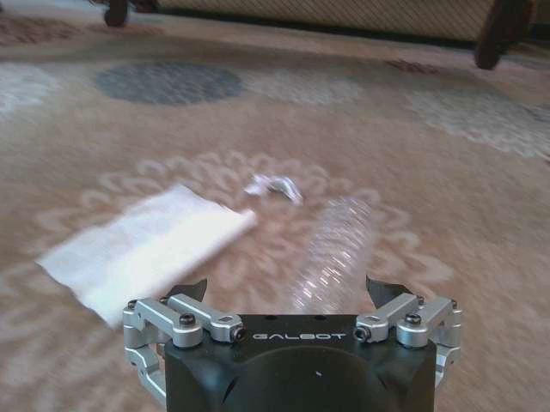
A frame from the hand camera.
point <492, 196> observed depth: 49.7 cm
camera-to-point <74, 97> distance: 68.9 cm
depth of point <155, 22>: 155.0 cm
range point <492, 196> to point <58, 37>: 134.1 cm
which nearer point <126, 37> or point <236, 281>: point <236, 281>
